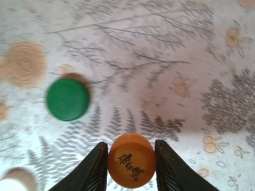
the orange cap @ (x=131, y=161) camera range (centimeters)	9
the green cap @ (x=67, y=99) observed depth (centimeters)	14
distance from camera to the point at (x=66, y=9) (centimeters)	15
